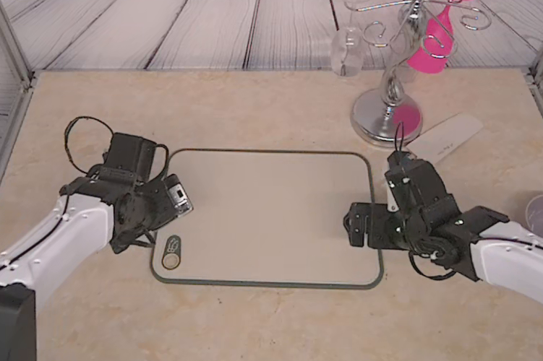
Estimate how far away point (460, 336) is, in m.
0.86
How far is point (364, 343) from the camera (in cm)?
85.5
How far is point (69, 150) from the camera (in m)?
0.74
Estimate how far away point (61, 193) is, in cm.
65.3
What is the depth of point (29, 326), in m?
0.46
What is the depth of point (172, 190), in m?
0.85
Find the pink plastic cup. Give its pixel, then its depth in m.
(439, 36), 1.026 m
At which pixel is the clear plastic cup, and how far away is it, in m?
(346, 50), 1.087 m
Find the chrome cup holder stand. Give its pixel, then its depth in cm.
(387, 118), 113.1 cm
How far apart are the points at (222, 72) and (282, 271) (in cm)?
50.0
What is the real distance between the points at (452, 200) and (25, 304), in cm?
51.0
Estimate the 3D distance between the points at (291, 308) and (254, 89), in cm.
49.8
